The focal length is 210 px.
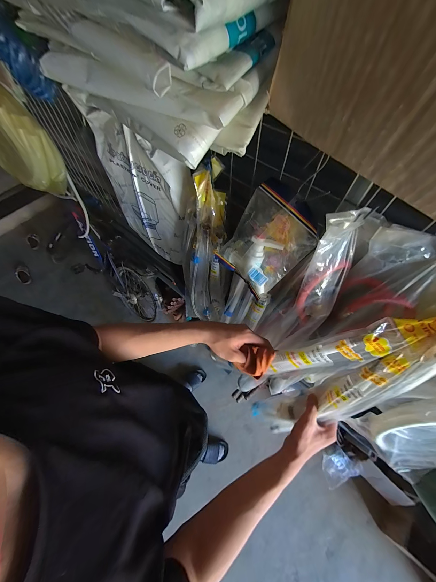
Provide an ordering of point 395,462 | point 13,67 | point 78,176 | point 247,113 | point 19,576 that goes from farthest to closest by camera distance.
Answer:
point 78,176 > point 13,67 > point 395,462 > point 247,113 > point 19,576

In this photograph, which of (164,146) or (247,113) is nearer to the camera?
(247,113)

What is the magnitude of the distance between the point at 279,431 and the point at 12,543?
56.7cm

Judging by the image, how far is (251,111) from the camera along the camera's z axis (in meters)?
0.243

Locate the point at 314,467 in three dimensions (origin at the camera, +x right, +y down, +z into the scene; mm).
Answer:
(573, 1050, 1252)

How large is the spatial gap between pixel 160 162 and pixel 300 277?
0.364m

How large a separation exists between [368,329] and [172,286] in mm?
1285

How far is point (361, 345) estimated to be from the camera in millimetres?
320

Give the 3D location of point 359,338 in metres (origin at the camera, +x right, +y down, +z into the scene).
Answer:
(0.217, 0.072, 0.322)

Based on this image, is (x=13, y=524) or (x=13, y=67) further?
(x=13, y=67)

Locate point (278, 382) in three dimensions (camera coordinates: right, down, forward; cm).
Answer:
(18.5, 28.0, 64.7)

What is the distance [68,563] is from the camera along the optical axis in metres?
0.158

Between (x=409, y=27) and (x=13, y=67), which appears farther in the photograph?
(x=13, y=67)

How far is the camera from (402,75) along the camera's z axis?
12.1cm

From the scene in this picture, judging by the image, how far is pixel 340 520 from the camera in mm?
1111

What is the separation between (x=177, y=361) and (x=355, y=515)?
4.234 feet

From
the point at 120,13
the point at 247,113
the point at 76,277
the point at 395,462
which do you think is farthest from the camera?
the point at 76,277

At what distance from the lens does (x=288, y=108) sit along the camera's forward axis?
0.201 meters

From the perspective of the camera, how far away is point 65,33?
27.4 centimetres

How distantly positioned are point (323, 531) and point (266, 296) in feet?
4.799

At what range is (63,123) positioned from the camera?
859 mm

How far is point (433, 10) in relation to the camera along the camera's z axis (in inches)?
3.84

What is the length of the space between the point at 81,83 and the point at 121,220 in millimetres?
1410
